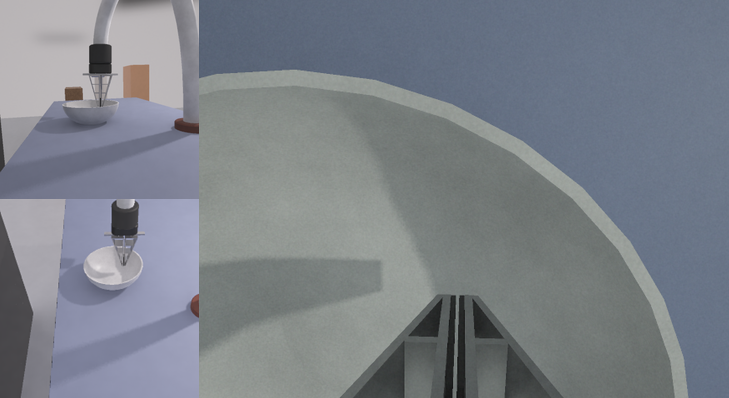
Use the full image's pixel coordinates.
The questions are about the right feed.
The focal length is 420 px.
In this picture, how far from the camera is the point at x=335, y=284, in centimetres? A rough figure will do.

~16 cm.

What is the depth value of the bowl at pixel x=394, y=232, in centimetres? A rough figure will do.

~15 cm.

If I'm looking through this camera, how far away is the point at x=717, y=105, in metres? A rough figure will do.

~0.14 m.

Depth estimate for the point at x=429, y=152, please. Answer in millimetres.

~119 mm.

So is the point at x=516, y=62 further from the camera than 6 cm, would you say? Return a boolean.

True

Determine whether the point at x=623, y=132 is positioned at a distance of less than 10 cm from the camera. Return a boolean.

False

